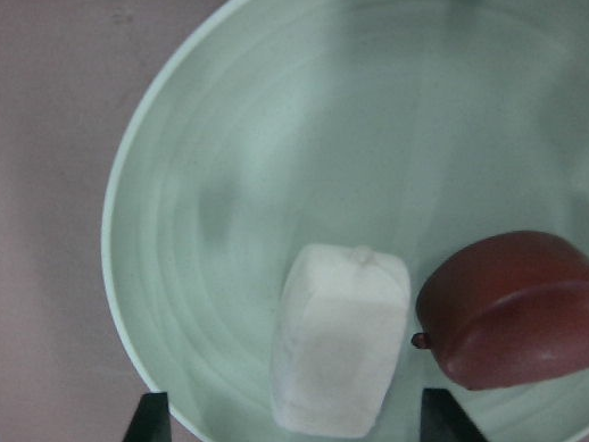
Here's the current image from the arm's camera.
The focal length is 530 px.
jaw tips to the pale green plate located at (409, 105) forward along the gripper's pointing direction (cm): 2.2
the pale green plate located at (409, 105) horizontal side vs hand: right
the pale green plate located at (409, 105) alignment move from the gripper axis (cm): right: 3.8, up: 9.5
